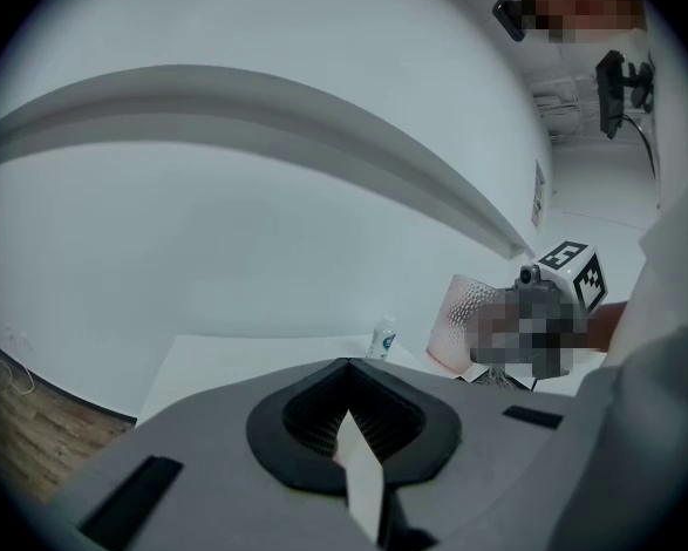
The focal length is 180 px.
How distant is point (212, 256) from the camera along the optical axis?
457 mm

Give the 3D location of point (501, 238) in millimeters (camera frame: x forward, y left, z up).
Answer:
(1056, -1182, 278)

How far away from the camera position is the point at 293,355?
19.92 inches

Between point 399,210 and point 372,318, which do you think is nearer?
point 399,210

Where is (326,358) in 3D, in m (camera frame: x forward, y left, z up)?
(0.530, 0.056, -0.262)

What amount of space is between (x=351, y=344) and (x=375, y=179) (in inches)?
24.00

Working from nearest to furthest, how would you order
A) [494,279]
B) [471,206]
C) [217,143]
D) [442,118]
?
[217,143] → [442,118] → [471,206] → [494,279]

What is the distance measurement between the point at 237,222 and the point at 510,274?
2.064 meters

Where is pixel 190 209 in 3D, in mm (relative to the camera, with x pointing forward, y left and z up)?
(397, 439, 188)

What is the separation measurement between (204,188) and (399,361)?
835 millimetres

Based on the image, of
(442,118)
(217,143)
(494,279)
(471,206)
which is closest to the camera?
(217,143)

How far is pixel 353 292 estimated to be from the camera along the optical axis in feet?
2.219

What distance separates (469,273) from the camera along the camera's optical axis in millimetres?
970

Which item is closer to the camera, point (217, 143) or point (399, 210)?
point (217, 143)

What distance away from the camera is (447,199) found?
737mm

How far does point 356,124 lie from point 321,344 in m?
0.719

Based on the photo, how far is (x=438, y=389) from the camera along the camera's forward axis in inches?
2.41

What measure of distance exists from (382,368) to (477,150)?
919mm

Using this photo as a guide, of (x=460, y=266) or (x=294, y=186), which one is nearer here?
(x=294, y=186)

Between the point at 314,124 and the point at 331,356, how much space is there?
74.4cm

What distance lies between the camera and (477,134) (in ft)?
1.731

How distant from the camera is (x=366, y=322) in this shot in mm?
743

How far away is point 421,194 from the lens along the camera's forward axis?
2.207ft
